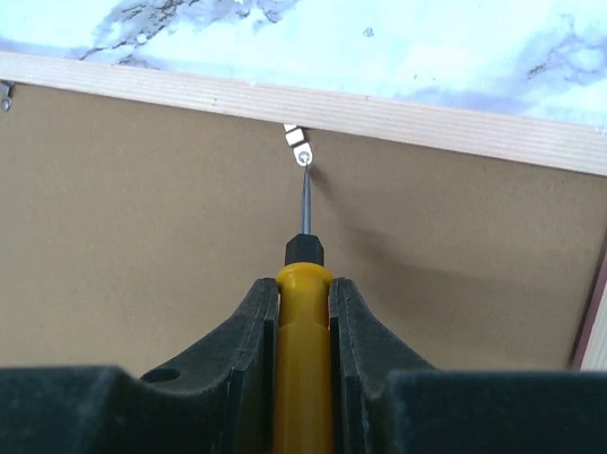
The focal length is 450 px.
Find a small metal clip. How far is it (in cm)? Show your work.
Position in the image: (293, 132)
Endpoints: (290, 124), (307, 164)
Span in the image = √((307 - 290)² + (164 - 124)²) = 43 px
Real span ≈ 1.9 cm
Distance from the camera = focal length × real span / span in the image = 450 × 1.9 / 43 = 19.9 cm
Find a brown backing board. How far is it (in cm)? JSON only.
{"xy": [124, 220], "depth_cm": 23.1}
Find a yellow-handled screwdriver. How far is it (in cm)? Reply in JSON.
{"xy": [303, 444], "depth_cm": 9.2}
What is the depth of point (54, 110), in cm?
23.9
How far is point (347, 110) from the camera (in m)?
0.18
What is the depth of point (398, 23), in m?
0.18
